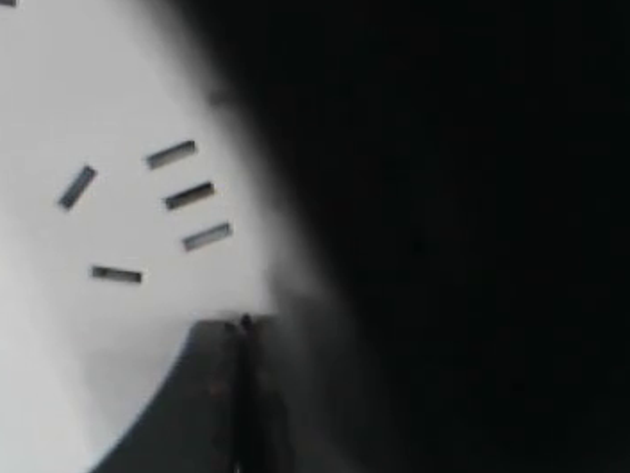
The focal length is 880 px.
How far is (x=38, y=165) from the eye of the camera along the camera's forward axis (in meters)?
0.137

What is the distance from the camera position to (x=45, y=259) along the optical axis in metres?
0.143

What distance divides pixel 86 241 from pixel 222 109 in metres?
0.032

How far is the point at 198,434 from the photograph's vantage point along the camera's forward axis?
8.6 centimetres

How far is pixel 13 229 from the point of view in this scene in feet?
0.463

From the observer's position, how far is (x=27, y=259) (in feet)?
0.470

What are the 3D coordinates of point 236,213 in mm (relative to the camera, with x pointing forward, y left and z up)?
(140, 13, 4)

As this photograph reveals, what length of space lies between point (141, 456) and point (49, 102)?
0.234 ft

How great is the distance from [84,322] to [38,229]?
1.8cm

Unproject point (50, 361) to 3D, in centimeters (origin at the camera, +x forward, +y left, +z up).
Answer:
(15.0, 4.6, -2.2)

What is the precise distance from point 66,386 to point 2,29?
0.062 meters

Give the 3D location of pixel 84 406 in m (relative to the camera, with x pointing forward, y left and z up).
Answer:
(0.153, 0.040, -0.030)

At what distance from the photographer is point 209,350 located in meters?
0.106

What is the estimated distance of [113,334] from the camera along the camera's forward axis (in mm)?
148

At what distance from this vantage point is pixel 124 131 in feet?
0.444

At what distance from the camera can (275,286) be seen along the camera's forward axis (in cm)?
14.4
